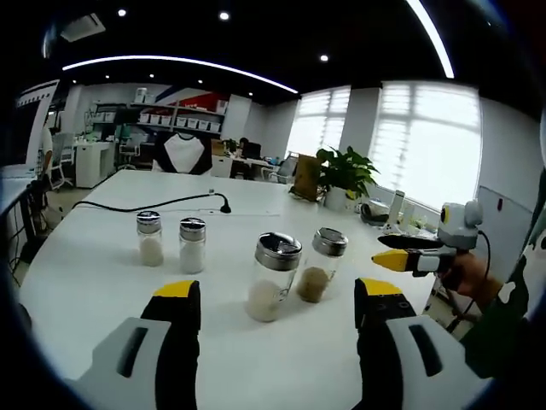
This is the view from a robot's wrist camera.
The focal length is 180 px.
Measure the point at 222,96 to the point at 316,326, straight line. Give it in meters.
approx. 5.62 m

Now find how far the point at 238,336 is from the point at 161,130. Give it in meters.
approx. 5.07 m

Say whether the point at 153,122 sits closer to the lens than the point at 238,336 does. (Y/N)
N

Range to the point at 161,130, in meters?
approx. 3.68 m

